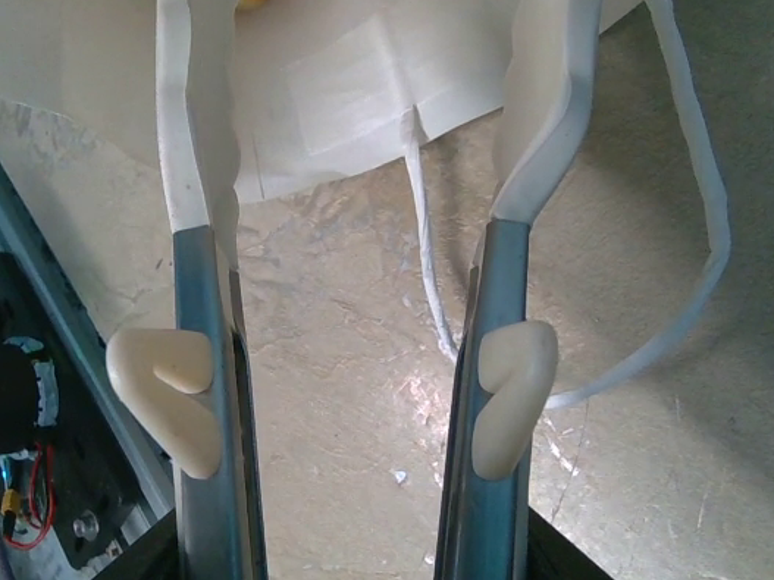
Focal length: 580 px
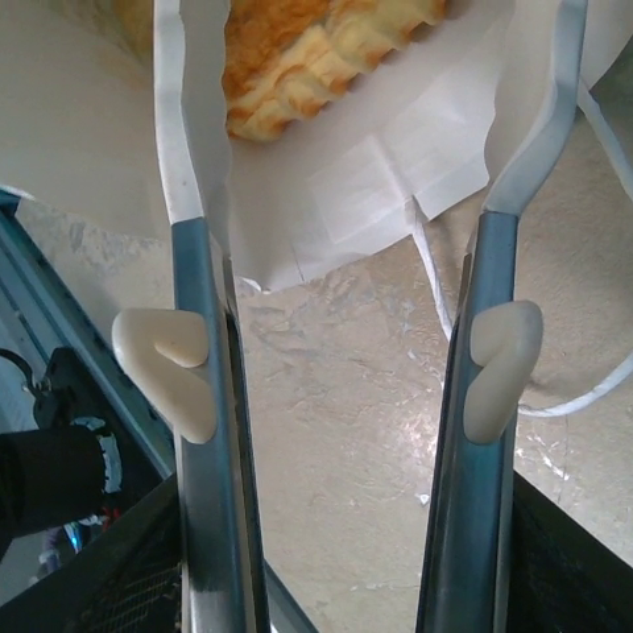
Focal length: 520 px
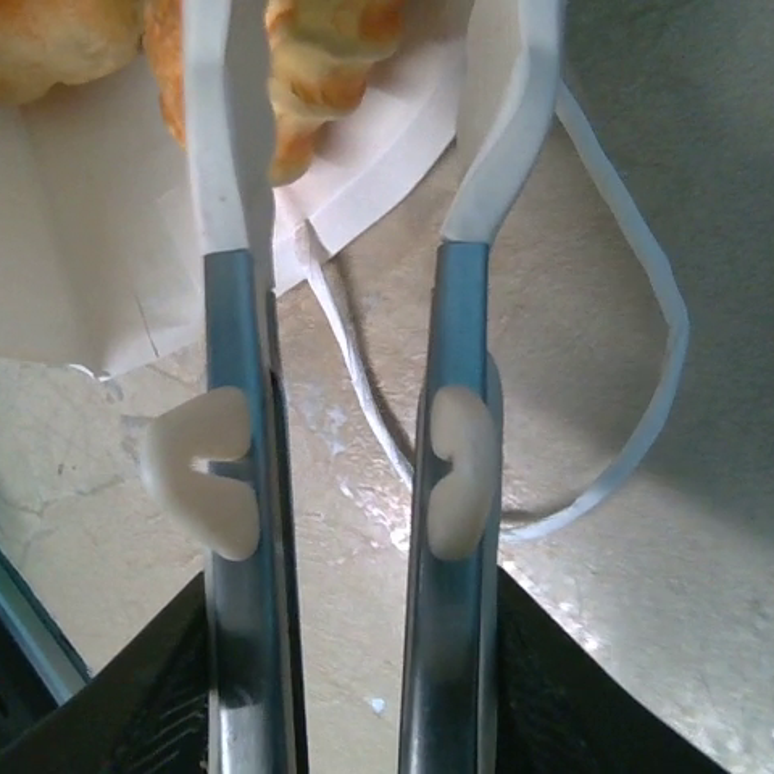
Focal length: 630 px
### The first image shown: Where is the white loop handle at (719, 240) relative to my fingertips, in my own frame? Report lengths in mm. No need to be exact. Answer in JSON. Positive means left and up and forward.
{"left_mm": -91, "up_mm": 28, "forward_mm": 67}

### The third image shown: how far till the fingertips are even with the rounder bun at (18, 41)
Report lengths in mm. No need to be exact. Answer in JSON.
{"value_mm": 148}

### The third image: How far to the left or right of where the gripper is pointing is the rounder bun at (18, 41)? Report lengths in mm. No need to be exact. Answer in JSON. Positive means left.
{"left_mm": 103}

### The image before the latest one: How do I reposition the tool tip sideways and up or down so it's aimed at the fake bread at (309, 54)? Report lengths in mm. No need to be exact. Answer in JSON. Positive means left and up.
{"left_mm": 14, "up_mm": 70}

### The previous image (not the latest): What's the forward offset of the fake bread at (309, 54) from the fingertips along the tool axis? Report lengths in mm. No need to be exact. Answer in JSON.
{"value_mm": 154}

